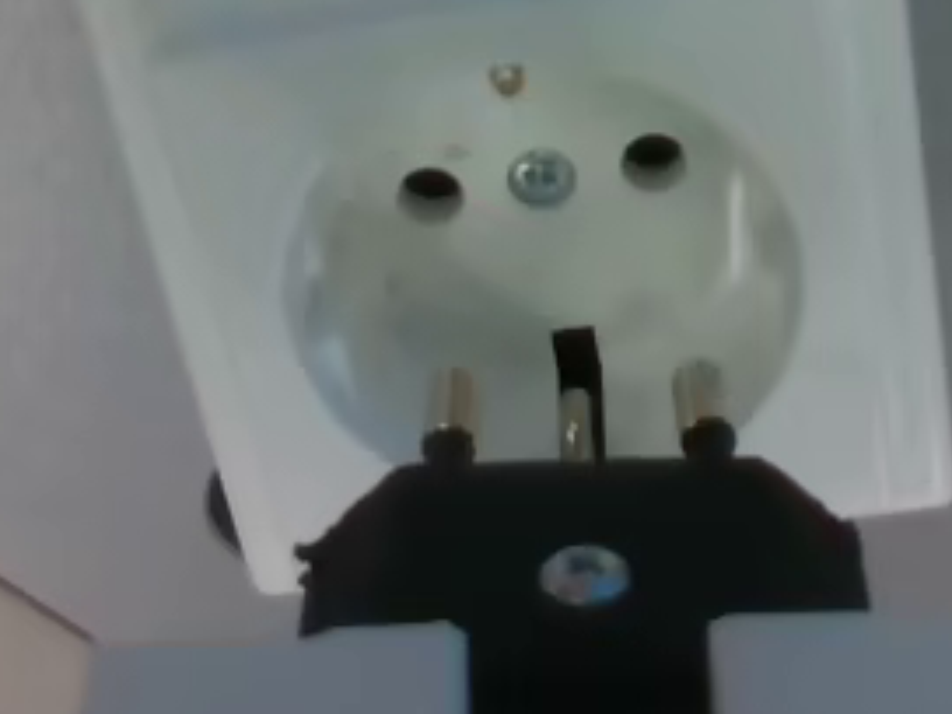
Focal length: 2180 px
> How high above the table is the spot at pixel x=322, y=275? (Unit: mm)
45mm.
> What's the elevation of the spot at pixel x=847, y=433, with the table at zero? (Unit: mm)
49mm.
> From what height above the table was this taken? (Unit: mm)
185mm.
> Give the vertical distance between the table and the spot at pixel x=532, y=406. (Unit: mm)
37mm.
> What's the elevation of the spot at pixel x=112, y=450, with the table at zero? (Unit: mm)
0mm.
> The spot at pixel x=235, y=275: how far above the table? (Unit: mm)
48mm.
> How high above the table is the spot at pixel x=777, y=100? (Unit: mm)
48mm.
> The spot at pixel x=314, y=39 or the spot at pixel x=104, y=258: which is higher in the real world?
The spot at pixel x=314, y=39.
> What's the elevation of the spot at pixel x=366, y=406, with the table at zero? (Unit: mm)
46mm.
